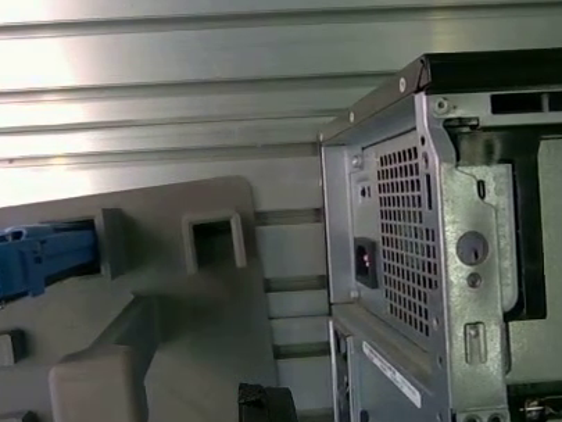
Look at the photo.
Q: Looking at this photo, what's the depth of the spot at pixel (169, 347), in cm?
A: Close to 31.8 cm.
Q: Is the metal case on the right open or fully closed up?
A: It is open, with part of its inside showing.
Q: Depth check: is the spot at pixel (546, 160) in front of the spot at (206, 324) from the camera's point of view? True or false?
A: true
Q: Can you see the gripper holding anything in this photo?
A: No, nothing can be seen held in the gripper.
Q: I'd like the distance from the camera to the spot at pixel (265, 54). (Unit: cm)
A: It's 32.8 cm away.
Q: How much larger is the depth of the spot at pixel (122, 274) than that of the spot at pixel (454, 149), in cm?
A: Roughly 14.2 cm farther from the camera.
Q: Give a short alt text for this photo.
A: Open computer case beside a grey plastic fixture
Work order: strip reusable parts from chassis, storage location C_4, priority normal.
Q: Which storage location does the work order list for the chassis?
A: The work order lists storage location C_4.
